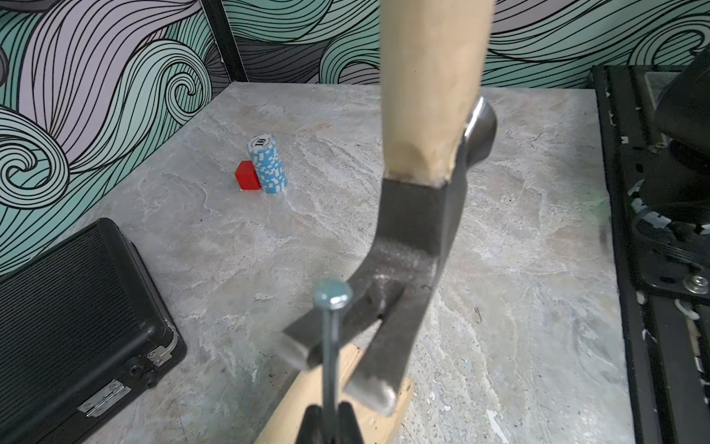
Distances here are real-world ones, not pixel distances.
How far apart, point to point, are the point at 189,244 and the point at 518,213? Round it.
41cm
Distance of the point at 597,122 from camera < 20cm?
no
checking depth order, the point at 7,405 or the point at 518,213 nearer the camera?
the point at 7,405
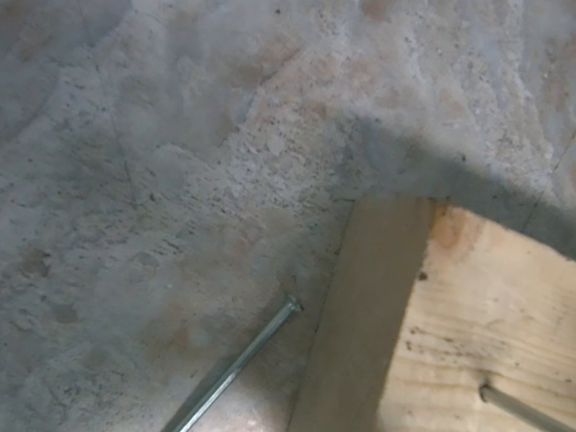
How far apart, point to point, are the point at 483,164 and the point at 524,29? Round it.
4cm
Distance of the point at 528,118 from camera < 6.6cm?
no
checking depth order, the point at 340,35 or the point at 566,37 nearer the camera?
the point at 340,35
